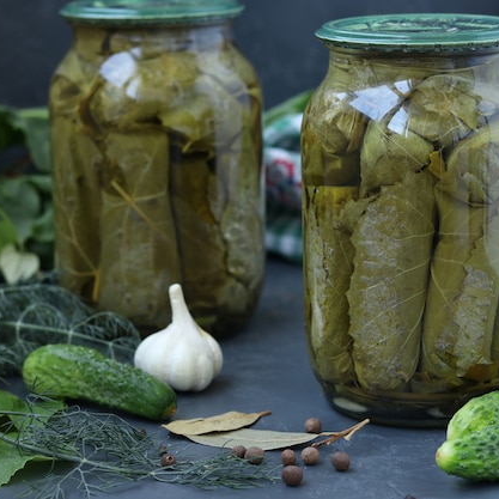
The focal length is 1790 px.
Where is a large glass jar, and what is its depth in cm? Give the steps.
Pixel: (424, 215)
Opposite edges: (420, 424), (427, 14)
Span in the image = sqrt((427 - 420)^2 + (424 - 14)^2) = 410 px
Actual span ≈ 16.7 cm
Depth = focal length * actual span / span in the image = 1790 * 16.7 / 410 = 72.9 cm
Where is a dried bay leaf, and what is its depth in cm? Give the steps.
Pixel: (253, 438)
Opposite edges: (186, 436), (317, 437)
Span in the image = sqrt((317 - 186)^2 + (437 - 436)^2) = 131 px
Actual span ≈ 5.5 cm
Depth = focal length * actual span / span in the image = 1790 * 5.5 / 131 = 75.2 cm
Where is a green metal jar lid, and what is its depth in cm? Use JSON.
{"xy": [424, 32], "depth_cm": 71.7}
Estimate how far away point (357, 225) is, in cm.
73.1
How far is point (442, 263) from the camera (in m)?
0.73
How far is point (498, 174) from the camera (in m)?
0.72
